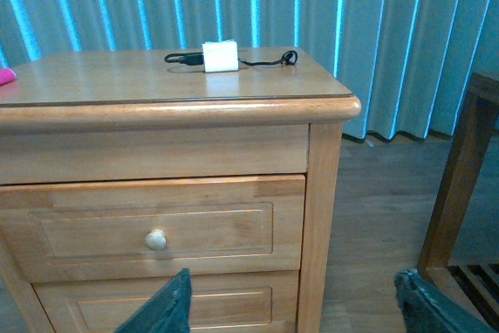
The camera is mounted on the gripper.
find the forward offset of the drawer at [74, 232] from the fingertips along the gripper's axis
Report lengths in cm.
27.6 cm
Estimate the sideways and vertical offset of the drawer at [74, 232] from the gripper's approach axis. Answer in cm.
Left by 24.1 cm and down by 18.2 cm
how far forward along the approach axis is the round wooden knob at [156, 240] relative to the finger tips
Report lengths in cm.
26.8 cm
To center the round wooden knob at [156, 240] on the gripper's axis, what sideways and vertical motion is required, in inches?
Left by 5.4 in and down by 7.4 in
